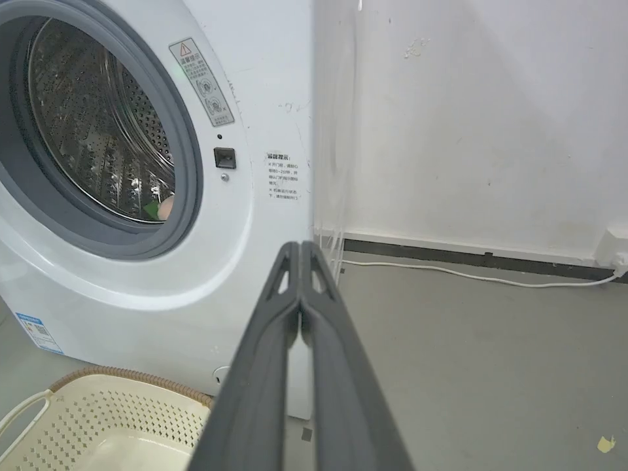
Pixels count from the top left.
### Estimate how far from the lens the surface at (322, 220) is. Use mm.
401 millimeters.

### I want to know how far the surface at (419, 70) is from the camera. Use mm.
699 millimeters.

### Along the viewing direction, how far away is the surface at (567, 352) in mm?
702 millimeters.

